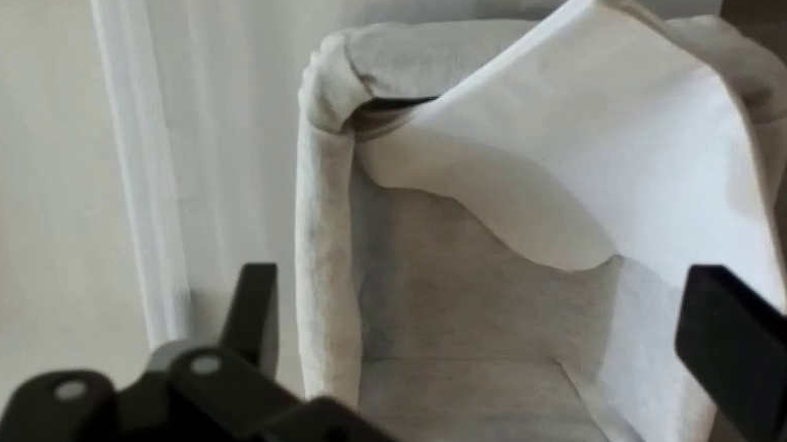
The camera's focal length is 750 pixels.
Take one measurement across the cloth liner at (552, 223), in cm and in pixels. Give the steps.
Physical span ≈ 14.9 cm
Opposite edges: (296, 222), (772, 224)
Span in the image = √((772 - 296)² + (224 - 222)²) = 476 px
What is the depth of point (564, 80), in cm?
23.0
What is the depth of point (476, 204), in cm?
31.9
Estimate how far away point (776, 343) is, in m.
0.13
